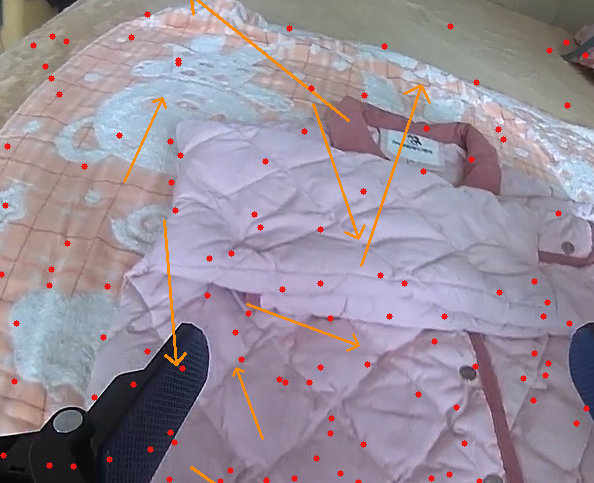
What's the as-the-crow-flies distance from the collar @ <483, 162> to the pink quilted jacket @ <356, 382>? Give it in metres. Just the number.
0.355

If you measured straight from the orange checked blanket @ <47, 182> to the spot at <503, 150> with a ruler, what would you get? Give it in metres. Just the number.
0.639

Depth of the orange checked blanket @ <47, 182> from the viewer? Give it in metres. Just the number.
0.408

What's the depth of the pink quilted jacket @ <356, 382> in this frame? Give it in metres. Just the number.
0.311

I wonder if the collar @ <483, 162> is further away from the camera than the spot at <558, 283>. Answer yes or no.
Yes.

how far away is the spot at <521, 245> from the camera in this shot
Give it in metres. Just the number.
0.398

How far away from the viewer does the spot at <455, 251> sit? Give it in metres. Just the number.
0.363

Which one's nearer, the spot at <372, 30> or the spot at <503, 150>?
spot at <503, 150>

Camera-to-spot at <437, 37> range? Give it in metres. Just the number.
0.959

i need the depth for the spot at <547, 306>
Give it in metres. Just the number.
0.351

